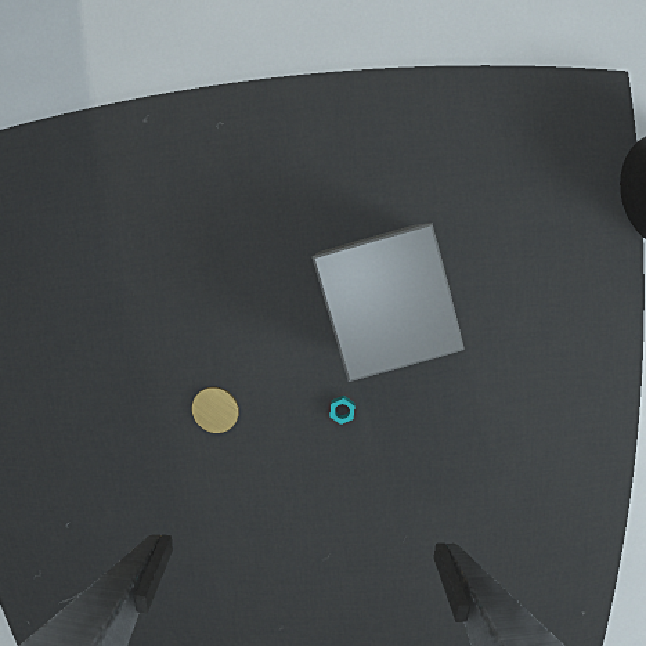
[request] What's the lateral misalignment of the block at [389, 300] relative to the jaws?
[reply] right 3 centimeters
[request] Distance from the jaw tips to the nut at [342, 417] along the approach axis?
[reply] 11 centimeters
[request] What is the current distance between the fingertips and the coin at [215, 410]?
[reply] 12 centimeters
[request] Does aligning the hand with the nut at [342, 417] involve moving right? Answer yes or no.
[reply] yes
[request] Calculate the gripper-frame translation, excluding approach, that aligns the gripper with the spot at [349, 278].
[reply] right 1 centimeter, up 5 centimeters
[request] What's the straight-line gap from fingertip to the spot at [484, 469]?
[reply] 13 centimeters
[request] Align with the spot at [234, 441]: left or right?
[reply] left
